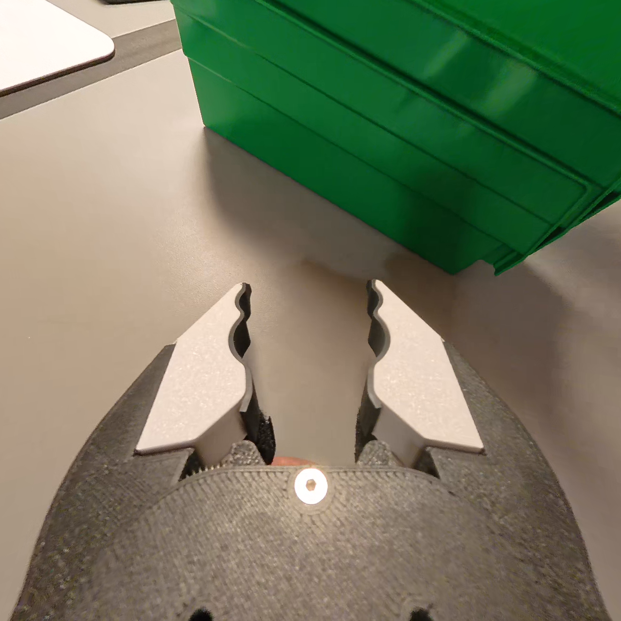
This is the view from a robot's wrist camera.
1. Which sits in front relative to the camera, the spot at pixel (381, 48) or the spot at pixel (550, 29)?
the spot at pixel (550, 29)
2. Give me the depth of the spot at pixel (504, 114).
12.3 centimeters
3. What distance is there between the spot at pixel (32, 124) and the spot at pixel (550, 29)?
32.1 centimeters
